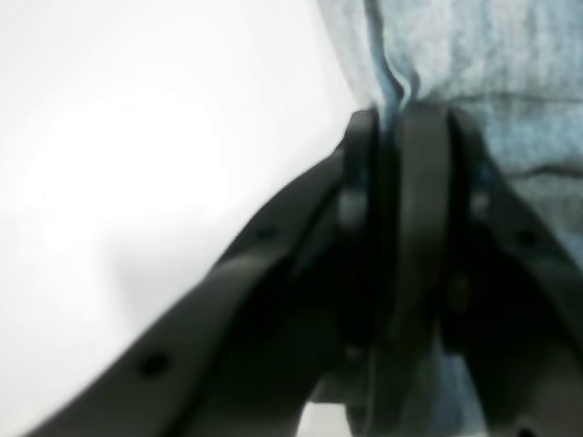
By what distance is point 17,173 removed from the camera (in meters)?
0.136

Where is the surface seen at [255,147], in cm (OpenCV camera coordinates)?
(-0.7, -1.5, 12.5)

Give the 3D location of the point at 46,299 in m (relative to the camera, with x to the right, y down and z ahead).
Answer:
(-0.052, 0.017, 0.140)

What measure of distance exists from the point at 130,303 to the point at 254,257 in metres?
0.062

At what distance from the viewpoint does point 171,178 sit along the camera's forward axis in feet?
0.425

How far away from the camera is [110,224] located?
134mm

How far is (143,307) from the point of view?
13.6 centimetres

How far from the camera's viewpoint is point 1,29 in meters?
0.131

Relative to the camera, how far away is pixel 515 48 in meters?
0.108

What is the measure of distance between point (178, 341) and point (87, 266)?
2.87 inches

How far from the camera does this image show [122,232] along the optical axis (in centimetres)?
13.4

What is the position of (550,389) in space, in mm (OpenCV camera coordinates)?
(32, 22, 68)

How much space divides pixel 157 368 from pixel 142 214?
0.067m

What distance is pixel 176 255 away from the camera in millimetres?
133

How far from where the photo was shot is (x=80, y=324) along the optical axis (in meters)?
0.139
